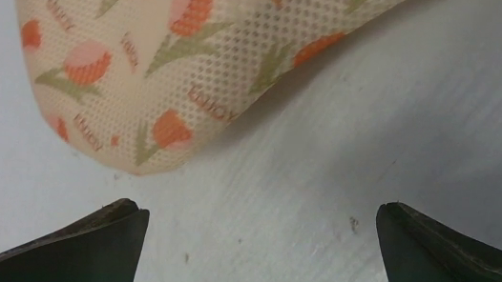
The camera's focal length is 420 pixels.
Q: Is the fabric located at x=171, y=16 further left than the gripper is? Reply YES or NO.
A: YES
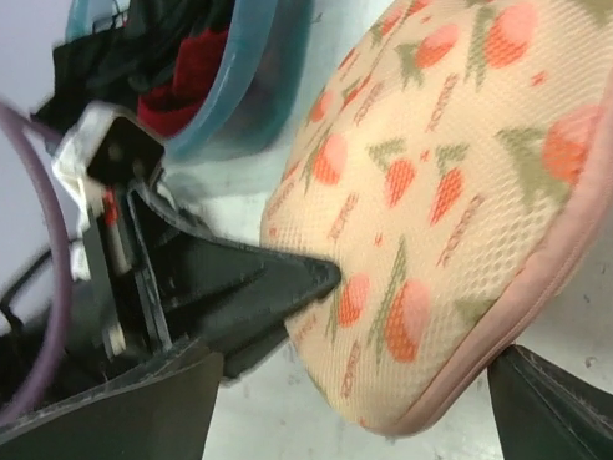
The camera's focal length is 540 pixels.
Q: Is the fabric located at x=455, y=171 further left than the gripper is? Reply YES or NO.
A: NO
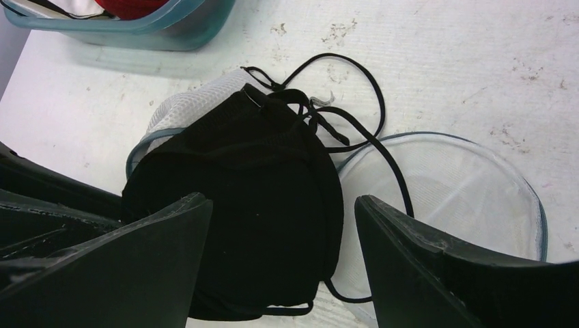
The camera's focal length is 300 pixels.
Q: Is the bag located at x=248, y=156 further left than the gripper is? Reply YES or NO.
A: YES
